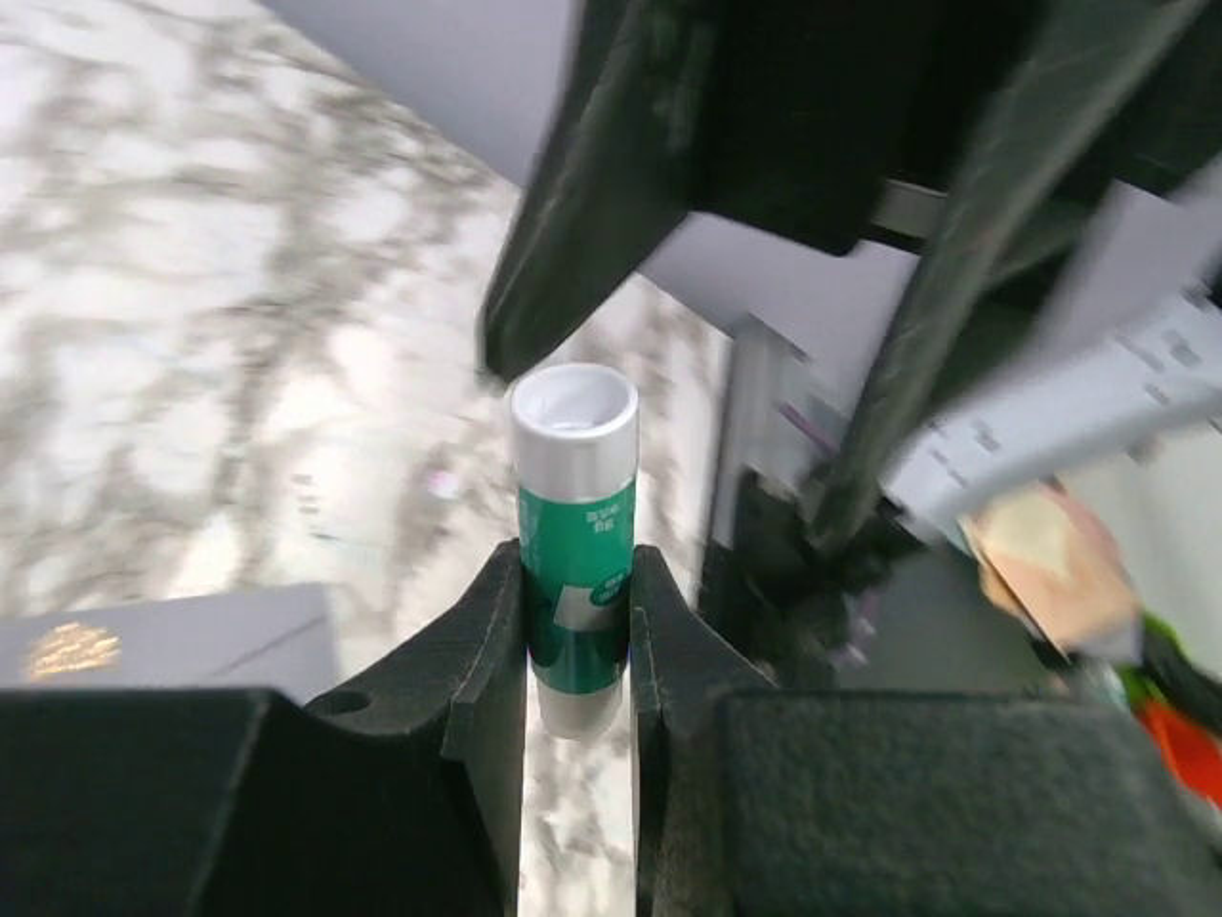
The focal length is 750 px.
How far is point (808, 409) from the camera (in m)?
0.769
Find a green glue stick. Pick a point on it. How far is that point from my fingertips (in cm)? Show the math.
Where the fingertips would meet: pixel (583, 562), depth ≈ 14.9 cm
Green glue stick: pixel (575, 554), depth ≈ 12.3 cm
Forward = object depth − fingertip depth = 12.3 − 14.9 = -2.6 cm
Right of the fingertips ≈ 0.0 cm
Down from the fingertips ≈ -0.4 cm
Straight-line distance = √(forward² + right² + down²) = √((-2.6)² + 0.0² + (-0.4)²) = 2.6 cm
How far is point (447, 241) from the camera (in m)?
0.589
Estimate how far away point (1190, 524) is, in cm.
233.2
